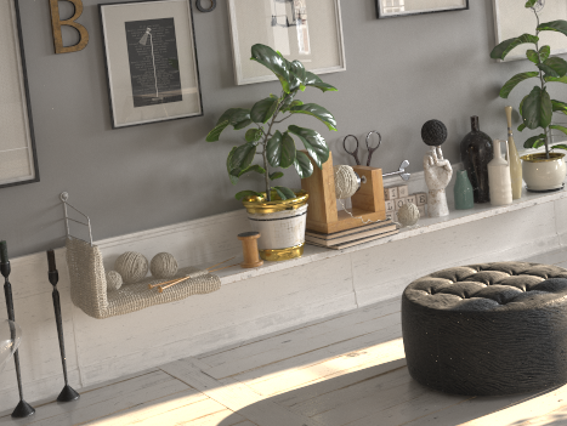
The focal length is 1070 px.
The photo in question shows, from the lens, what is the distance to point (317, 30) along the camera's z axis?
505cm

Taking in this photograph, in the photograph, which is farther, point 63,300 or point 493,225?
point 493,225

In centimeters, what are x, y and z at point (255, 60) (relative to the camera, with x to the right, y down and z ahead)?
(-12, -63, 442)

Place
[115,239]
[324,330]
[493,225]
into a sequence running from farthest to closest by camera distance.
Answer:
[493,225] → [324,330] → [115,239]

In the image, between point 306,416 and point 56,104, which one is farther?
point 56,104

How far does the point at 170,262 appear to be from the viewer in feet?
15.3

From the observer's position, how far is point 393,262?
545 centimetres

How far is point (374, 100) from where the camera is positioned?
17.3 feet

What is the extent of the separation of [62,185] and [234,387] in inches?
42.8

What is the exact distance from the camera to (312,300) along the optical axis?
5236 mm

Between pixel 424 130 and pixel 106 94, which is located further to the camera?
pixel 424 130

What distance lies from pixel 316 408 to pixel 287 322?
1.06 meters

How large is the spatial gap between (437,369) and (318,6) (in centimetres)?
189

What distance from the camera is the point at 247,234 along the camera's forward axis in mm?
4743

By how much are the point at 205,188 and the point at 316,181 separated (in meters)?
0.50

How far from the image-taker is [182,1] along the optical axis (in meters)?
4.70

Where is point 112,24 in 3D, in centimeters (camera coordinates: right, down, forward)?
(-72, -79, 456)

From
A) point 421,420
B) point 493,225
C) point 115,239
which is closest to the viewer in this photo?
point 421,420

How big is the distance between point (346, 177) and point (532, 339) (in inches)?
52.6

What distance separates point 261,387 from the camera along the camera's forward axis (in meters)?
4.43

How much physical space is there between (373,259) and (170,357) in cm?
112

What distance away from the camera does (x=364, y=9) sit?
204 inches

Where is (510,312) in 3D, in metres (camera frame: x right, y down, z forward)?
(0.82, 0.36, 3.90)
